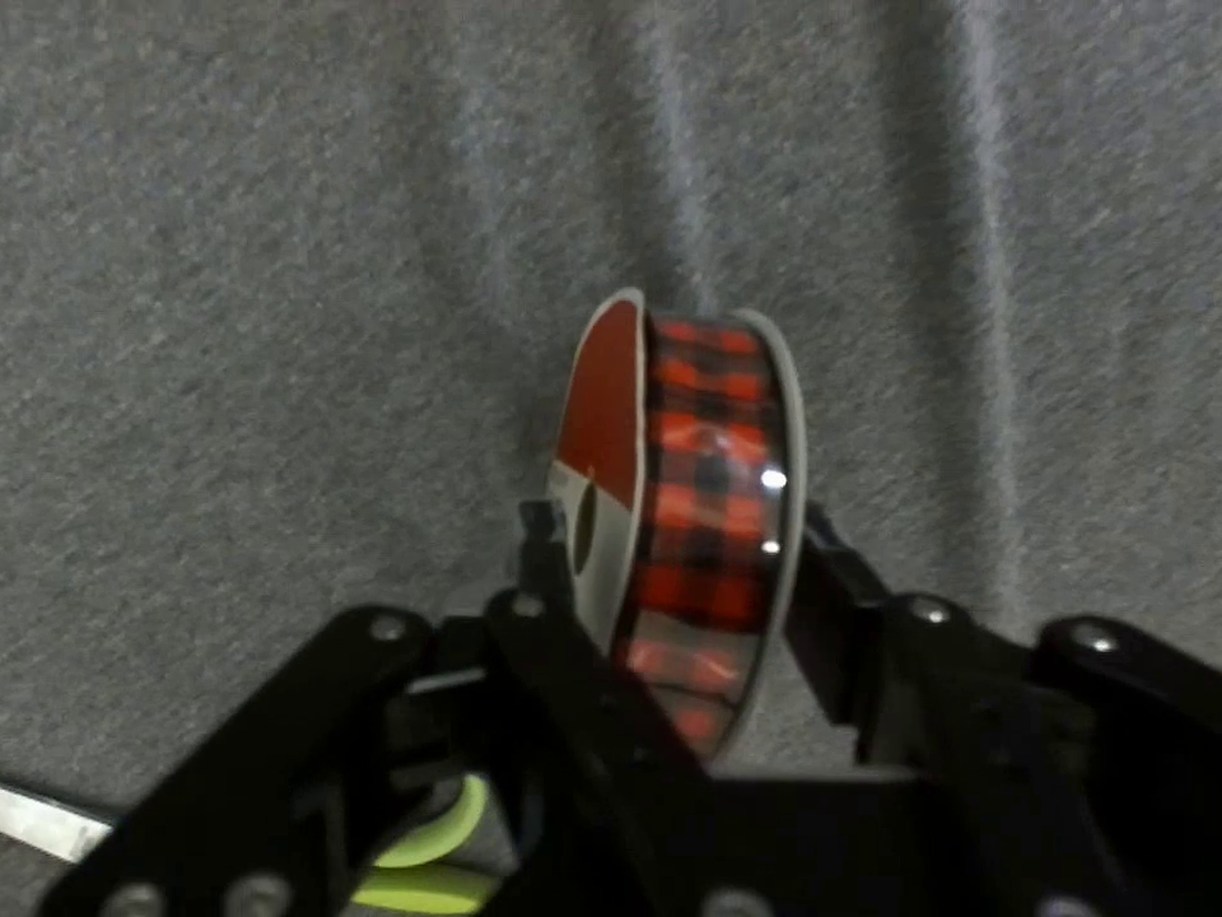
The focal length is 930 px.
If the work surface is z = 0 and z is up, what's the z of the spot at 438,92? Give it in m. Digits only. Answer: 0.000
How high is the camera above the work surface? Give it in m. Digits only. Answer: 0.230
